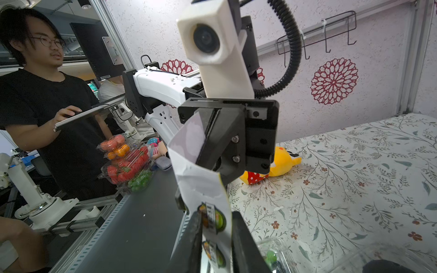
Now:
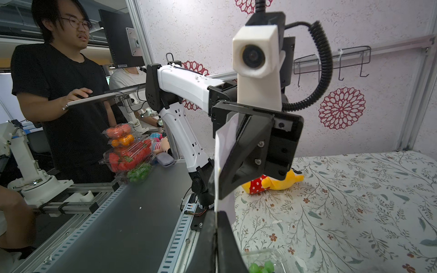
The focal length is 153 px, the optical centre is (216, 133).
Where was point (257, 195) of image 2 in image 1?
[257, 185]
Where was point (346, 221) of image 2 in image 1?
[348, 196]
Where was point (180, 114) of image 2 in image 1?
[166, 117]
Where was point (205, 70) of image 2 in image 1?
[189, 67]
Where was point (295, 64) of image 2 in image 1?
[279, 44]
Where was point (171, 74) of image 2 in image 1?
[146, 79]
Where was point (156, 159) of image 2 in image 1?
[156, 164]
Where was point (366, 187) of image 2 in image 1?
[367, 158]
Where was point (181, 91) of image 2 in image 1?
[159, 95]
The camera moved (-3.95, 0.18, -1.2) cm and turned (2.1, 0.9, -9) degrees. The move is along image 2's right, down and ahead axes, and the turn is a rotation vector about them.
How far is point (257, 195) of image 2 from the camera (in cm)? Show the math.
Match in image 1: (257, 185)
Lens distortion: small
Corrected for the turn = (257, 185) rotated by (-2.1, -0.9, 9) degrees = (246, 197)
Parallax in x = 246 - 257 = -11 px
Pixels from centre = 246 - 216 = 30 px
Depth = (focal length · move right - pixels from centre · move ahead) / parallax = (153 · (-3.95) - 30 · (-1.2)) / (-11) = (-604.35 - (-36)) / (-11) = -568.35 / (-11) = 51.7 cm
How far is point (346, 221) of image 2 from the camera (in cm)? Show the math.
Match in image 1: (348, 196)
Lens distortion: small, but non-square pixels can throw off triangulation
Depth by eye ≈ 40.0 cm
